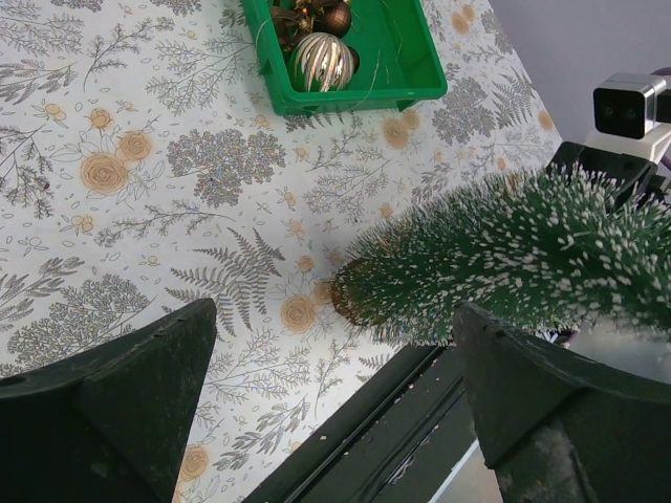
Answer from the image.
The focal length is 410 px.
- the bristly tree near (x=529, y=245) distance (gripper tips): 0.126 m
